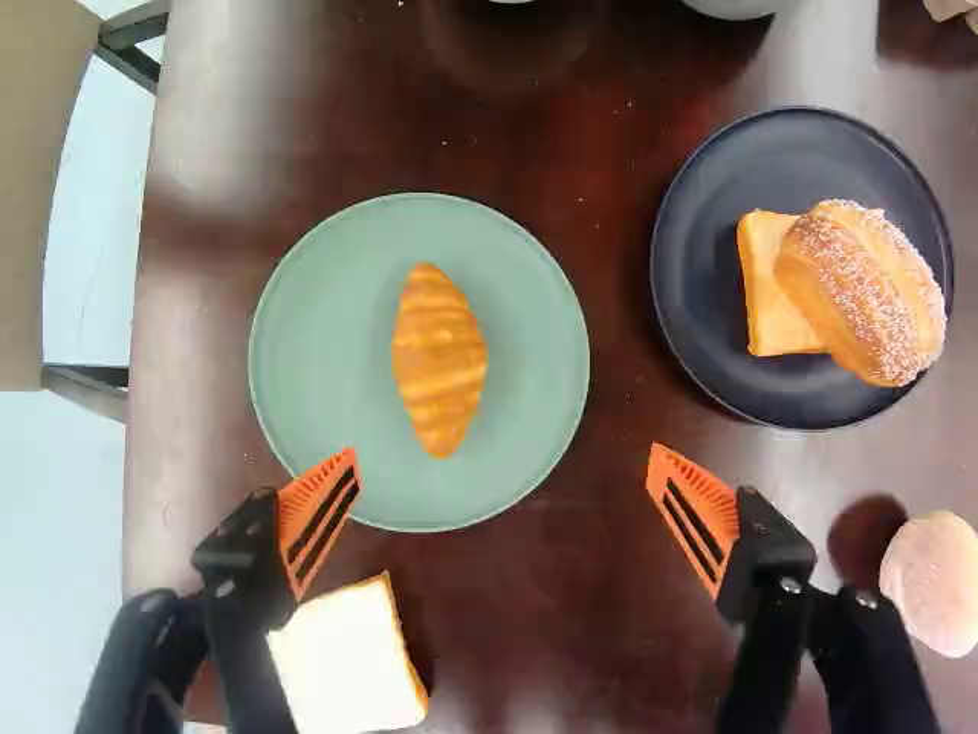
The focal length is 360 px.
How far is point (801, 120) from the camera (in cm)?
27.4
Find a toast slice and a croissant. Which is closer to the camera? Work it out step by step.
Toast slice: at (769, 274), depth ≈ 27.0 cm
Croissant: at (437, 360), depth ≈ 24.4 cm
Compare the depths: 24.4 < 27.0
Closer: croissant
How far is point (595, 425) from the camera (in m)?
0.293
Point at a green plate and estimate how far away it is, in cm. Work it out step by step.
Pixel: (312, 315)
Endpoints: (280, 260), (559, 459)
Size in the image = √((559 − 280)² + (459 − 260)²) = 343 px
Real size ≈ 25.7 cm
Distance from the camera = focal length × real size / size in the image = 360 × 25.7 / 343 = 27.0 cm
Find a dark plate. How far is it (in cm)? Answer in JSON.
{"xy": [703, 184], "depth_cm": 27.8}
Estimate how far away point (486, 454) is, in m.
0.283
